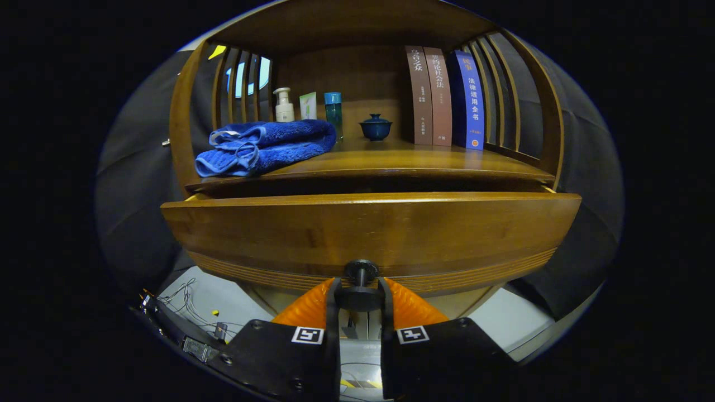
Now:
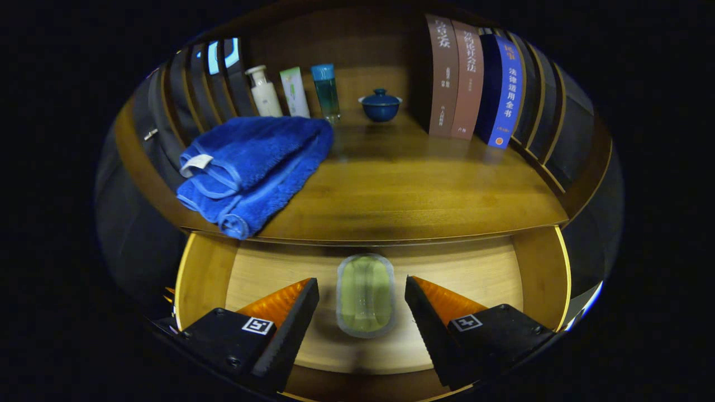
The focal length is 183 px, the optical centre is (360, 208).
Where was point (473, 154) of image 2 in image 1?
[455, 150]
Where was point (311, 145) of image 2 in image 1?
[319, 139]
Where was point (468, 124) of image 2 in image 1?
[446, 132]
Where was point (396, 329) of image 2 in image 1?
hidden
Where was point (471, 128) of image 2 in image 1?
[449, 135]
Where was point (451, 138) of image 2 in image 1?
[434, 145]
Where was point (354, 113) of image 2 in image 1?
[355, 138]
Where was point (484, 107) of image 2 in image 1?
[458, 118]
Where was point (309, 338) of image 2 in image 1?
hidden
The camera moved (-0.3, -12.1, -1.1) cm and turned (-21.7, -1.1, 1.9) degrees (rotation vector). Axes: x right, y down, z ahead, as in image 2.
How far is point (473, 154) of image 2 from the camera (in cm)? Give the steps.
In image 1: (455, 150)
Lens distortion: too large to triangulate
Estimated depth ≈ 21.2 cm
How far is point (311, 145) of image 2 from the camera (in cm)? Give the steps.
In image 1: (319, 139)
Lens distortion: too large to triangulate
Estimated depth ≈ 20.3 cm
